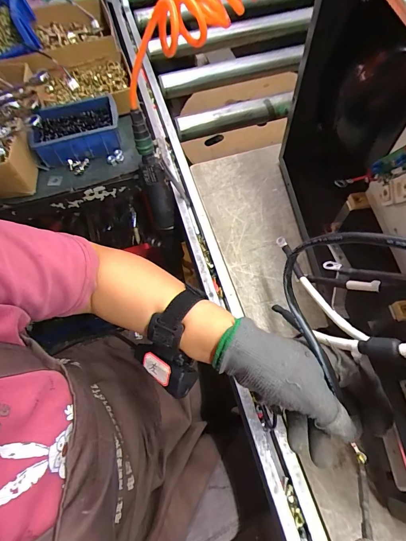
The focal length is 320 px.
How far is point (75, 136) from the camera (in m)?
0.508
